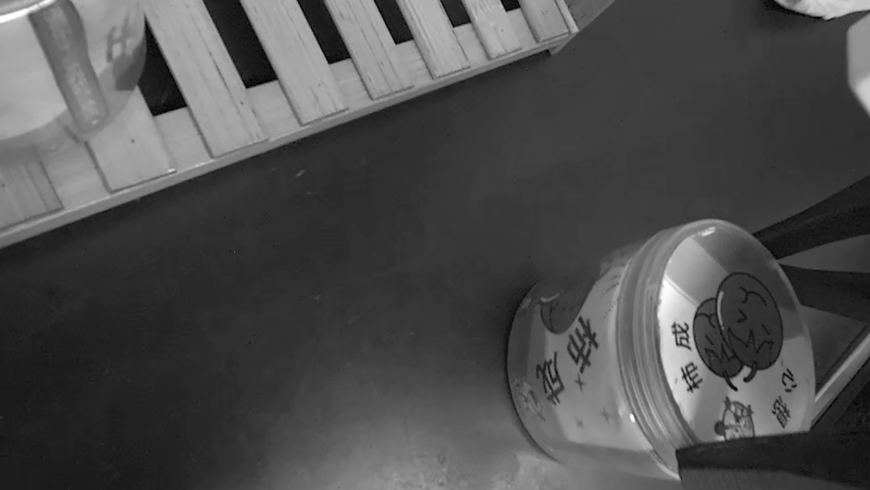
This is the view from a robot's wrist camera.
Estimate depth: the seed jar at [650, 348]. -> 0.169 m
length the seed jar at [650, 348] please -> 0.111 m
